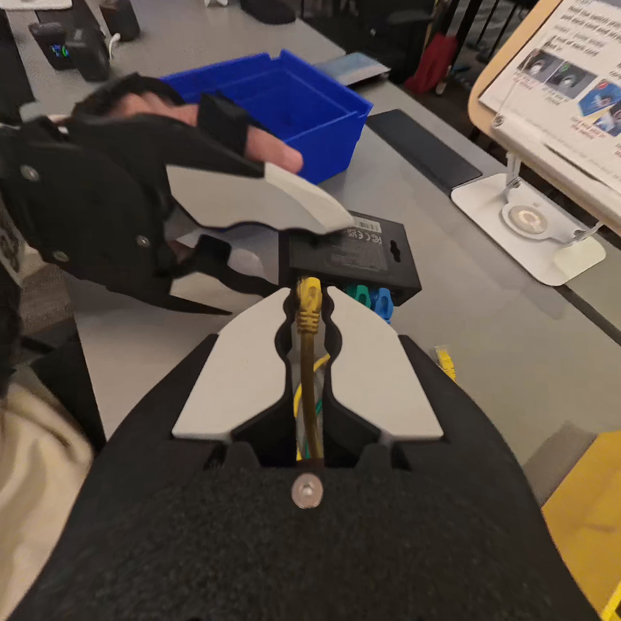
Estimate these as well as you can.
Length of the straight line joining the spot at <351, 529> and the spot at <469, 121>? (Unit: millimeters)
2682 mm
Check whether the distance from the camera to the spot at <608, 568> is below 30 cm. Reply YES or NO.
YES
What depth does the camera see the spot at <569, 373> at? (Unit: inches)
12.7 in
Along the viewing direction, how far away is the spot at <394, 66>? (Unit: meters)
1.260 m
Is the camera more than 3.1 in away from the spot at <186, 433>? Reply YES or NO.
NO
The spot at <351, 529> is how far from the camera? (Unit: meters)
0.044 m
